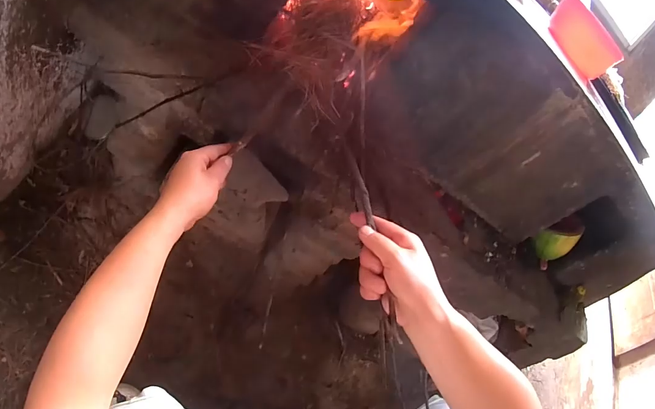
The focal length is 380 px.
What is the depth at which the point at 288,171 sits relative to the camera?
0.592 meters

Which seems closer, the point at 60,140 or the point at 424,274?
the point at 424,274

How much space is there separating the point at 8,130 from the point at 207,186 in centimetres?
44.8

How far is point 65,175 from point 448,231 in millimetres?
780

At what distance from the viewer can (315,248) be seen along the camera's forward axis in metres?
0.730

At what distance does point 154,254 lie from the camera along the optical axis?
0.315 m

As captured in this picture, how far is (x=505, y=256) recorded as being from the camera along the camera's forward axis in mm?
719

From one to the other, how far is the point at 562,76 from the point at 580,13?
0.231 m

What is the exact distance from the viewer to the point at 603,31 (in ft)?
1.724

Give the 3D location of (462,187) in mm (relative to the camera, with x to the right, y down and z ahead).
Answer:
(258, -26, 682)

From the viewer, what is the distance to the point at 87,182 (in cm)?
68.4

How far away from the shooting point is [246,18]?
20.81 inches

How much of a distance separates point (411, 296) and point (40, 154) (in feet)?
2.510

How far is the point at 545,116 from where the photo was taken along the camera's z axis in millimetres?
522

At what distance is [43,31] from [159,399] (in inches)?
21.44

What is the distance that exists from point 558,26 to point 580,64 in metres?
0.092

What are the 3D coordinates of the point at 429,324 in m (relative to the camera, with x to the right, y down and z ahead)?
(0.098, 0.113, 0.331)

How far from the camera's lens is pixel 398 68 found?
546mm

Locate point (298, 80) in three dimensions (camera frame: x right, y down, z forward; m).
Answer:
(-0.038, -0.175, 0.512)
